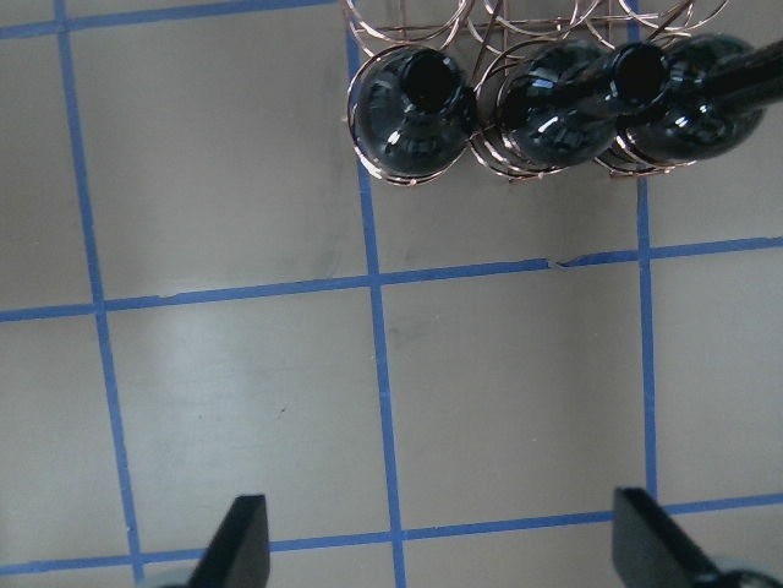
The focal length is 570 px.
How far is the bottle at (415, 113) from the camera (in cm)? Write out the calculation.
Physical size ≈ 6.9 cm
Edges: (355, 116), (475, 112)
Size in pixels = √((475 - 355)² + (116 - 112)²) = 120 px
Depth = focal length · physical size / size in pixels = 570 · 6.9 / 120 = 32.8 cm
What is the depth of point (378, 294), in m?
0.500
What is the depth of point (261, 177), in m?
0.487
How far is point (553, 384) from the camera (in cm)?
51.1
